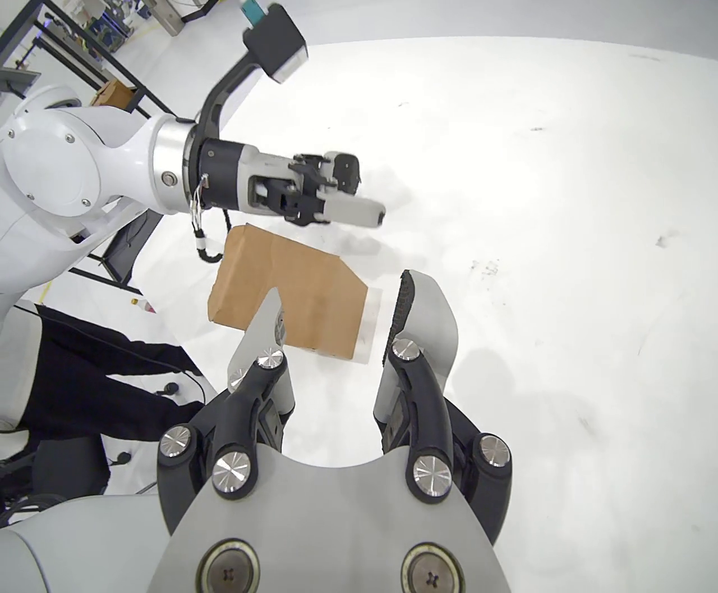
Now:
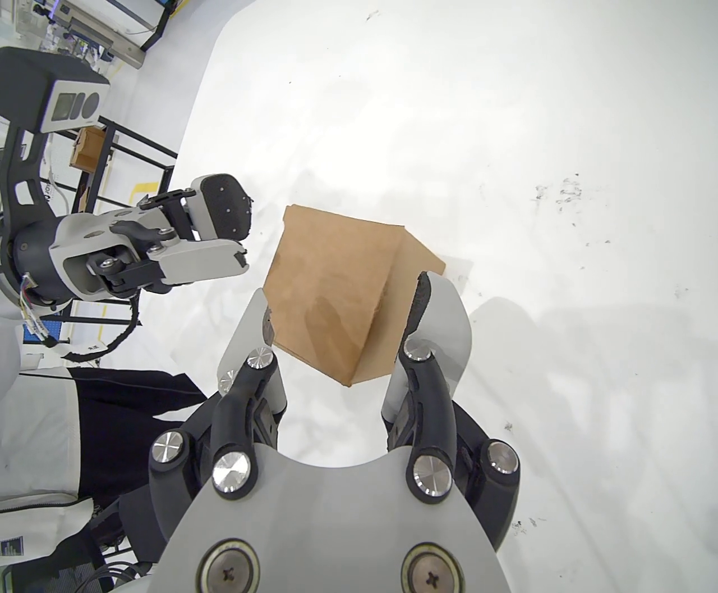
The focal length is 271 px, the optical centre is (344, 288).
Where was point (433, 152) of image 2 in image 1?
[419, 218]
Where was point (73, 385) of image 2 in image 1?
[39, 322]
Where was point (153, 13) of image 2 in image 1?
out of view
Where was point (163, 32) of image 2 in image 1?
[208, 12]
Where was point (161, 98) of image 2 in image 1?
[187, 71]
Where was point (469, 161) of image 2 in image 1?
[439, 232]
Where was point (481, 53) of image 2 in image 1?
[465, 164]
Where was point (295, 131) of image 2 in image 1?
hidden
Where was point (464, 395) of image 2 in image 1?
hidden
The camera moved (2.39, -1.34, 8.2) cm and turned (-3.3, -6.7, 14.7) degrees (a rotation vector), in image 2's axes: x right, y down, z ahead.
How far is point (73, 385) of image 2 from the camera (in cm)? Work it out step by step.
Match in image 1: (39, 322)
Lens distortion: too large to triangulate
Depth: about 57.7 cm
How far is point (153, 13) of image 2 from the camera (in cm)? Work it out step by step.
Match in image 1: out of view, so can't triangulate
Depth: about 245.8 cm
